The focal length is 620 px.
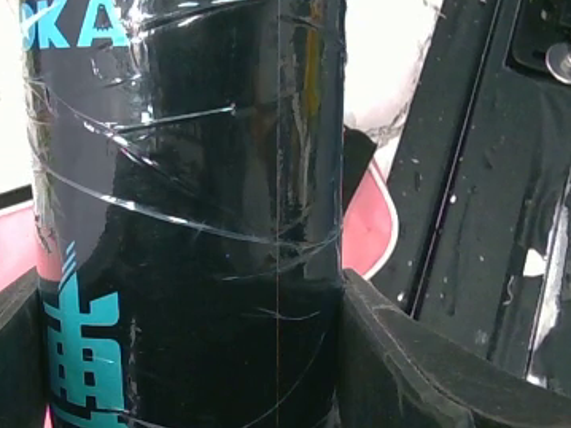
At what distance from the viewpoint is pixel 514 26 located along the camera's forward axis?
40.6cm

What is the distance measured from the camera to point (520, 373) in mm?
333

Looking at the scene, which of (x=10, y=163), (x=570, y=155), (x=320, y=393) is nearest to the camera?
(x=320, y=393)

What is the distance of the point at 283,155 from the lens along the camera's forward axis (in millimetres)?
104

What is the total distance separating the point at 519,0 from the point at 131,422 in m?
0.394

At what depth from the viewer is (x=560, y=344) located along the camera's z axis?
0.338m

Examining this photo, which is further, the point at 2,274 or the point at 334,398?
the point at 2,274

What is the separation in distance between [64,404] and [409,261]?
261 millimetres

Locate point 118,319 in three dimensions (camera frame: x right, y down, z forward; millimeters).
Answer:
(-29, 18, 105)

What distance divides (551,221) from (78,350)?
31.5 centimetres

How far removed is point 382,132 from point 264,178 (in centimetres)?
28.0

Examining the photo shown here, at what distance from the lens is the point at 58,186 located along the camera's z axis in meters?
0.104

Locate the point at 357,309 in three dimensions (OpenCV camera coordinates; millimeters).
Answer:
(13, 18, 120)

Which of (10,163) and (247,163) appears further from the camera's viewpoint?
(10,163)

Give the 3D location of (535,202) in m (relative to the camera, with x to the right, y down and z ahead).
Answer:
(0.141, -0.006, 0.368)

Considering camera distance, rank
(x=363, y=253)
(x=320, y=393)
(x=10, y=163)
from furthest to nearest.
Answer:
(x=10, y=163)
(x=363, y=253)
(x=320, y=393)

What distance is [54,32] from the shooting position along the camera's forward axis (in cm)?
9.7

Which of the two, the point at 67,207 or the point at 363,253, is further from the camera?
the point at 363,253

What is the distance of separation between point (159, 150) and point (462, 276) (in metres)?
0.282

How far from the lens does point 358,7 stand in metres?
0.402

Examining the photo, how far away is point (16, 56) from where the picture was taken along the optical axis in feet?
1.205

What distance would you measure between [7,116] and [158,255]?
29.7 cm

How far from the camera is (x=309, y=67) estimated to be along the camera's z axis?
0.340ft
